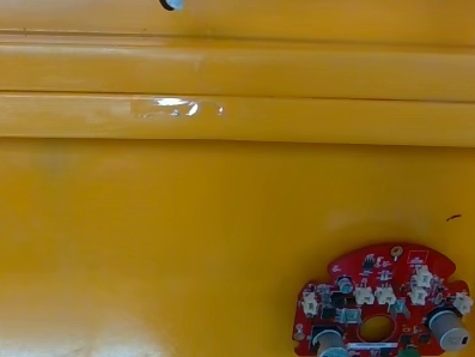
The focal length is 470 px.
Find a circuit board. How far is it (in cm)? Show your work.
Position in the image: (402, 289)
Endpoints: (296, 342), (454, 280)
Size in the image = sqrt((454 - 296)^2 + (342 - 280)^2) = 170 px
Actual size ≈ 9.3 cm
Distance = focal length * actual size / size in the image = 470 * 9.3 / 170 = 25.7 cm
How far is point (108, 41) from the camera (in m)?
0.21
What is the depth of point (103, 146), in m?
0.23
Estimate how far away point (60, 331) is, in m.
0.26
